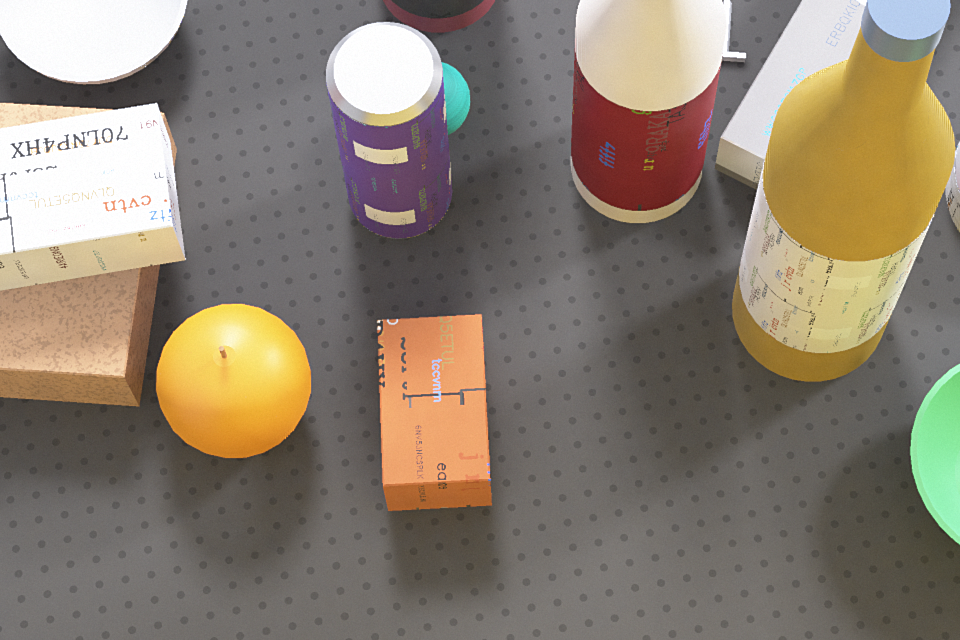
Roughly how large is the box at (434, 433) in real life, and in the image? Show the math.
Physical span ~ 9.1 cm
Opposite edges: (428, 317), (438, 507)
Apparent span = sqrt((438 - 428)**2 + (507 - 317)**2) = 190 px
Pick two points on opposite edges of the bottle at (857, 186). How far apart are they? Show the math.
Physical span ~ 7.4 cm
Opposite edges: (763, 164), (937, 205)
Apparent span = sqrt((937 - 763)**2 + (205 - 164)**2) = 179 px
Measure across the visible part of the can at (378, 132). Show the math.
Physical span ~ 5.2 cm
Opposite edges: (337, 140), (446, 120)
Apparent span = sqrt((446 - 337)**2 + (140 - 120)**2) = 111 px
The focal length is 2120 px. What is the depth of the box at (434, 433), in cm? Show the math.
Distance = focal length * physical span / apparent span = 2120 * 9.1 / 190 = 101.5 cm
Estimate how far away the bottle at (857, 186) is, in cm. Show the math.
Distance = focal length * physical span / apparent span = 2120 * 7.4 / 179 = 87.6 cm
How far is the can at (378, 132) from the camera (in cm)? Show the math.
Distance = focal length * physical span / apparent span = 2120 * 5.2 / 111 = 99.3 cm
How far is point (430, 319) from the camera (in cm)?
101.1
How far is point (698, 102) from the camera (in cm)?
96.8
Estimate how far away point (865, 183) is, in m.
0.850
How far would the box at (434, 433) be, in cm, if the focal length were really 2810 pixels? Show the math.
Distance = focal length * physical span / apparent span = 2810 * 9.1 / 190 = 134.6 cm
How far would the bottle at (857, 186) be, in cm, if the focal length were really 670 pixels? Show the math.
Distance = focal length * physical span / apparent span = 670 * 7.4 / 179 = 27.7 cm
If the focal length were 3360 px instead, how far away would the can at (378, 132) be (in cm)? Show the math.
Distance = focal length * physical span / apparent span = 3360 * 5.2 / 111 = 157.4 cm
